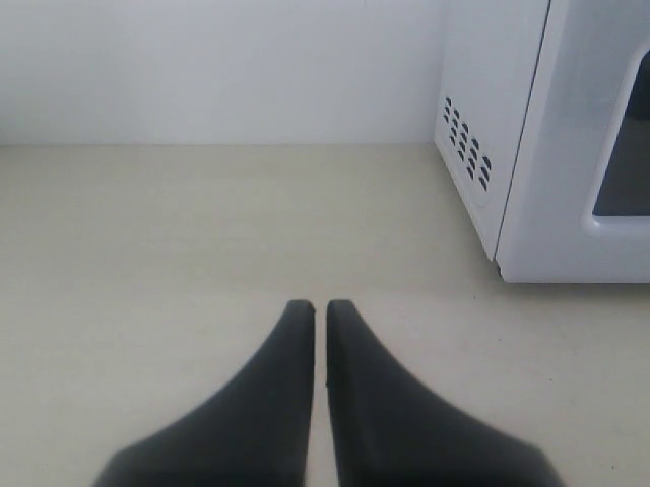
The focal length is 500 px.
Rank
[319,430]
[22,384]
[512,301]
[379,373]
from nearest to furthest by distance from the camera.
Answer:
1. [379,373]
2. [319,430]
3. [22,384]
4. [512,301]

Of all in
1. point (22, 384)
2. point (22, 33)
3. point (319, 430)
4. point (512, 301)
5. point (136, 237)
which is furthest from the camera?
point (22, 33)

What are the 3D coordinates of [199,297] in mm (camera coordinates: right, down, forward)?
(-96, 60, 389)

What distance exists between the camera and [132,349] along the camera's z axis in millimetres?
346

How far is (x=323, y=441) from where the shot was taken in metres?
0.096

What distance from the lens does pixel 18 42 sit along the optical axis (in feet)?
1.869

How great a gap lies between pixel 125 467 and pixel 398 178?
51.7 centimetres

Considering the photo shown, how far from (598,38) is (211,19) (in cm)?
40.2

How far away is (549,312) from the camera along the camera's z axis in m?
0.373

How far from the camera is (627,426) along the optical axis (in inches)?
11.63

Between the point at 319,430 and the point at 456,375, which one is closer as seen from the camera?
the point at 319,430

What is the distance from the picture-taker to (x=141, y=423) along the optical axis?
0.297 meters

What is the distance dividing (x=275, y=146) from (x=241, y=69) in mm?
100

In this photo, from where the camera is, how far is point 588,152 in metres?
0.325

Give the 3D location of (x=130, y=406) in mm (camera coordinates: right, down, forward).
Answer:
(-117, 113, 307)

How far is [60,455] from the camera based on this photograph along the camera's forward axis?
28.1cm

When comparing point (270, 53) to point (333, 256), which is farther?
point (270, 53)

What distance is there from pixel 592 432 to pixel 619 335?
95 millimetres

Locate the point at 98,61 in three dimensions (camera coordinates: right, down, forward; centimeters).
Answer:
(-25.8, -18.3, 57.8)

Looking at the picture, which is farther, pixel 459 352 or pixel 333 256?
pixel 333 256

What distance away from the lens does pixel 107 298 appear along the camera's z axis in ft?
1.274

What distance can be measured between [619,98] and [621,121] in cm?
1.6

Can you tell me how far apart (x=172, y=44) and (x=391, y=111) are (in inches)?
10.32
